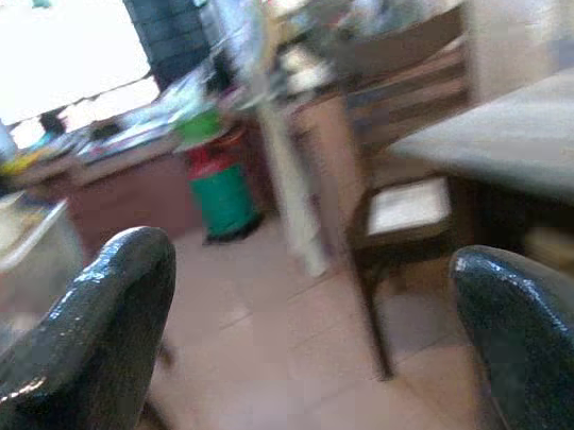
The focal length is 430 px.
Operator: Need depth of pixel 12,234 from the camera. Use millimeters. Answer in a sentence.
Robot: It's about 986 millimetres away.
Operator: Would you say pixel 88,360 or pixel 507,255 is farther from the camera? Answer in a sentence.
Robot: The farther one is pixel 507,255.
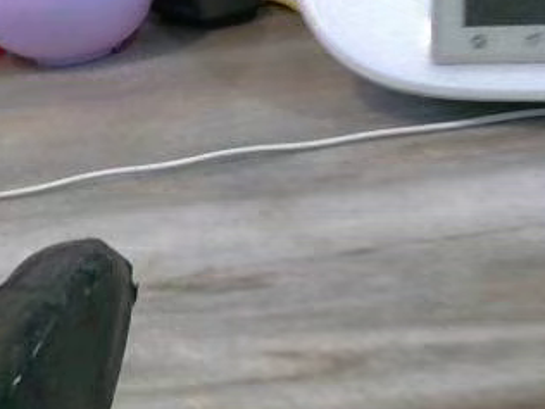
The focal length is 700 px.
Operator: Need depth of pixel 190,199 from the camera. Use millimeters. Answer in a sentence.
Robot: It's about 312 millimetres away.
Operator: Would you say pixel 187,280 or pixel 123,311 is farther from the camera? Answer in a sentence.
Robot: The farther one is pixel 187,280.
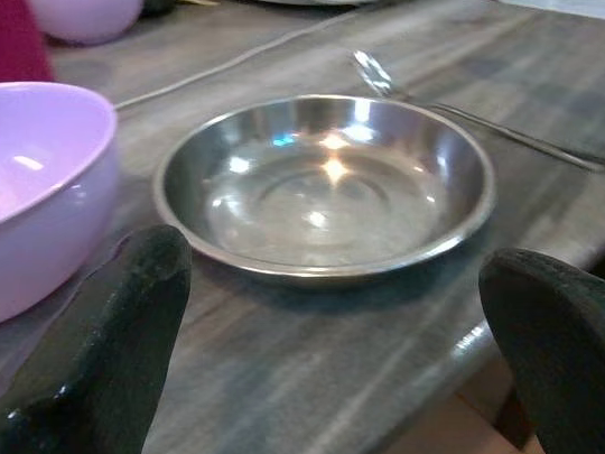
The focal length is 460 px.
Operator: Need depth of pixel 431,378 from the camera. Use millimeters. Answer in a sentence.
Robot: It's about 160 millimetres away.
Operator: Would you say pixel 221,121 or pixel 545,27 is farther from the camera? Answer in a sentence.
Robot: The farther one is pixel 545,27.
